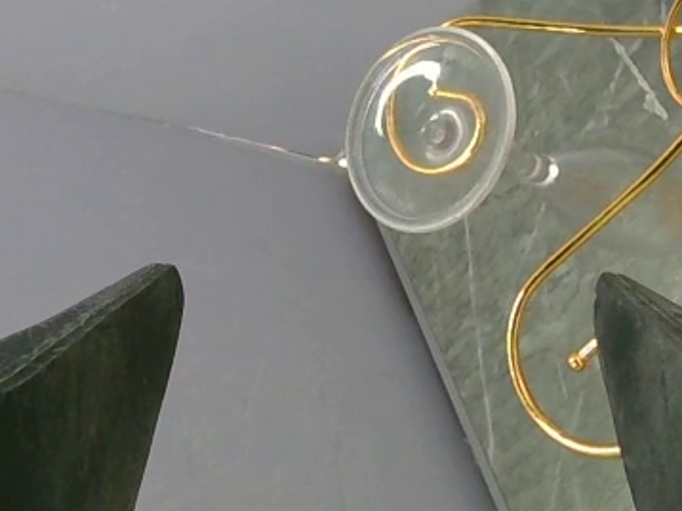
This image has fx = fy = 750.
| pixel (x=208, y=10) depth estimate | 602 millimetres |
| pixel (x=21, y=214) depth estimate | 536 millimetres |
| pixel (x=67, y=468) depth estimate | 105 millimetres |
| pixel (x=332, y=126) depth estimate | 780 millimetres |
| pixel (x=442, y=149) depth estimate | 249 millimetres |
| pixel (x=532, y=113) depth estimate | 625 millimetres |
